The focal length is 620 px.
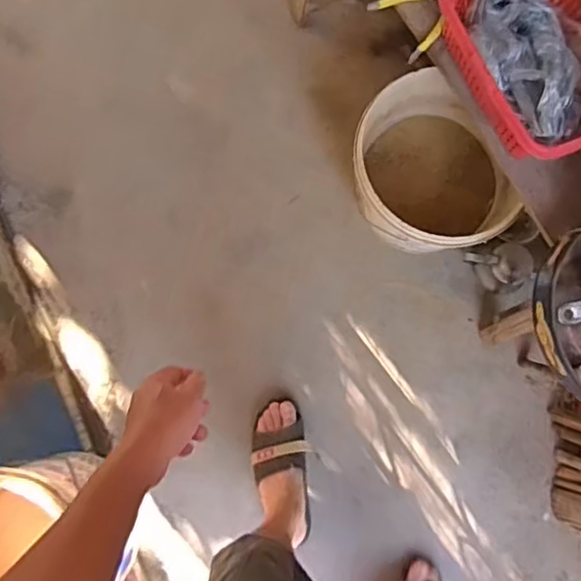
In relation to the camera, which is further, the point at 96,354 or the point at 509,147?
the point at 96,354

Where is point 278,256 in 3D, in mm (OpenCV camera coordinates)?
(-24, -82, 1338)

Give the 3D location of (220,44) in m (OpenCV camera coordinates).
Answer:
(-0.164, -0.572, 1.366)

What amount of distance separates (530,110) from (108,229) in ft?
3.07

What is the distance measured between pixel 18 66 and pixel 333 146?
75.1 centimetres

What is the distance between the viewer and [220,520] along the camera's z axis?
4.301ft

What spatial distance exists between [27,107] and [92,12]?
0.27 m

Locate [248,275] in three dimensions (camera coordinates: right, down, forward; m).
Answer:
(-0.086, -0.043, 1.345)

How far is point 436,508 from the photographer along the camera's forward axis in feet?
4.22

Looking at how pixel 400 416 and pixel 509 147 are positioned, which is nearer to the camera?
pixel 509 147

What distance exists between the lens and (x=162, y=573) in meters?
1.32

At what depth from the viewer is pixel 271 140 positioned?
1348 millimetres

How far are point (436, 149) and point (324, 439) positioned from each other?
2.034 ft

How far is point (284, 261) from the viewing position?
4.382 feet

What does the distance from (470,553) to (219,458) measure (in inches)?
20.03

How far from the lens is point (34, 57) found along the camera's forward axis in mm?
1401

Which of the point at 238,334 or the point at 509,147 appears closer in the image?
the point at 509,147

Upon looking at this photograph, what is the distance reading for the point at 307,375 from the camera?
1317 millimetres

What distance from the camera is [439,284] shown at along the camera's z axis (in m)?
1.30

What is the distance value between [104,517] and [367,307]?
0.87 meters

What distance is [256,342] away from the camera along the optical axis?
1.33 m
